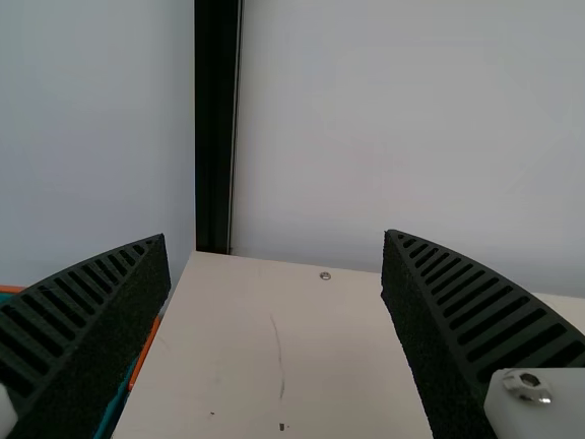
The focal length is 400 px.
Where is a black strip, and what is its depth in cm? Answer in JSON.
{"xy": [217, 17], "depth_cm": 37.0}
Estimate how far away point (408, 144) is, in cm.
47.5
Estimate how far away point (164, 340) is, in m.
0.38
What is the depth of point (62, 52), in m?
0.42
